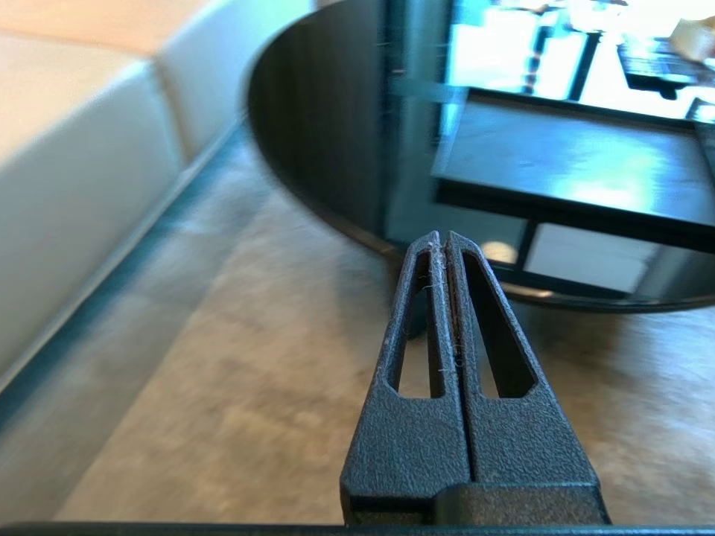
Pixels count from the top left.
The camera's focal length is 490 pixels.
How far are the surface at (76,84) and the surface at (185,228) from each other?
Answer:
43.6 cm
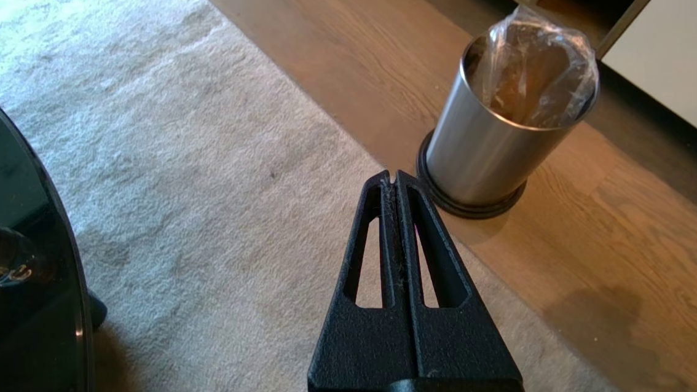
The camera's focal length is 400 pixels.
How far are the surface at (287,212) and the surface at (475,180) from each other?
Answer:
36.4 cm
